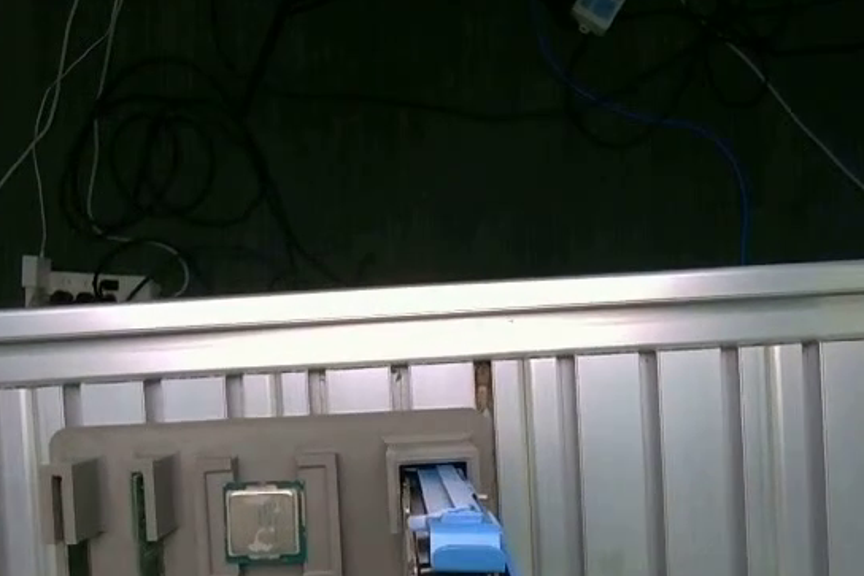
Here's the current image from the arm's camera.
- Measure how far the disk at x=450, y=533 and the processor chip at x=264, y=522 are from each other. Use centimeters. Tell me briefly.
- Roughly 15.9 cm in a straight line.
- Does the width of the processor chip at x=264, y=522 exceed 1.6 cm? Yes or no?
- yes
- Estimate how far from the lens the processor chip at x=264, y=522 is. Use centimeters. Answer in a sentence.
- It's 28.1 cm away.
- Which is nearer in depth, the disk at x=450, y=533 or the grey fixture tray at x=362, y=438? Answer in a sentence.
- That's the disk.
